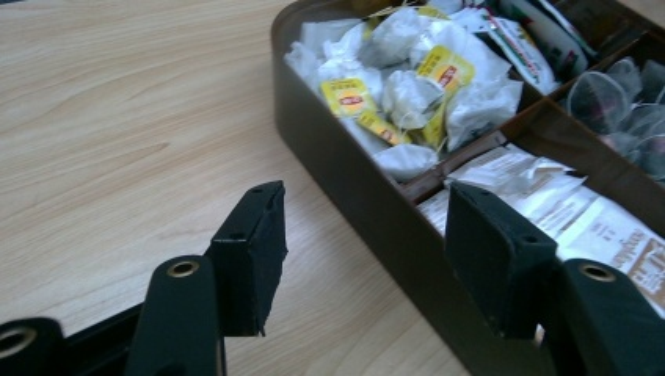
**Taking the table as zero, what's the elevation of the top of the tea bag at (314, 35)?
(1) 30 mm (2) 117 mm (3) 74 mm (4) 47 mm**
(4)

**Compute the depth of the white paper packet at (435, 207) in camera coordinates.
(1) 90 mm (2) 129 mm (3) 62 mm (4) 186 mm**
(4)

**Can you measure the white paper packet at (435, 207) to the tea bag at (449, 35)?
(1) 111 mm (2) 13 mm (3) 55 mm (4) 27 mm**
(1)

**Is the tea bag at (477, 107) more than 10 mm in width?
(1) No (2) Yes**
(2)

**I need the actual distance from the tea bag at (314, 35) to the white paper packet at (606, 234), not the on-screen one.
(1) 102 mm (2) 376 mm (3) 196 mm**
(3)

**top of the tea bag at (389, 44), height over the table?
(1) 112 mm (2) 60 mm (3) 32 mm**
(2)

